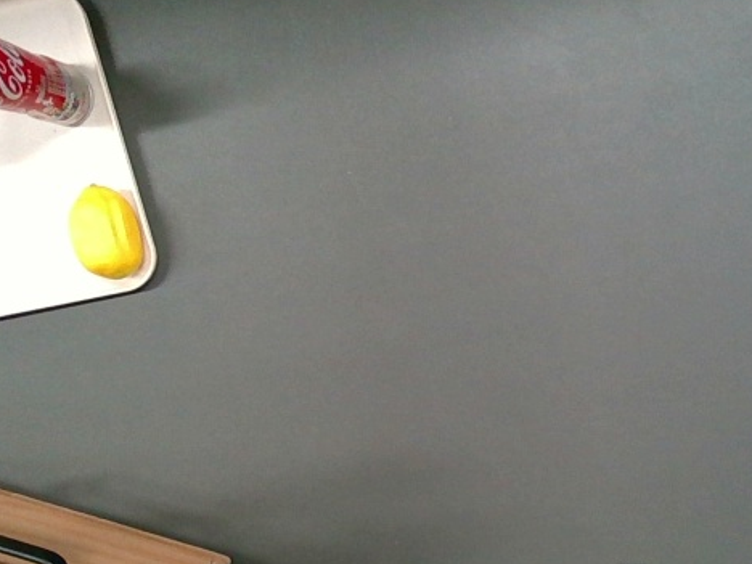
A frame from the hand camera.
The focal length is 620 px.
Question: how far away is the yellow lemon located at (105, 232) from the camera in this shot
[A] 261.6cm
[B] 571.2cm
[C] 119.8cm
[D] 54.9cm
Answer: D

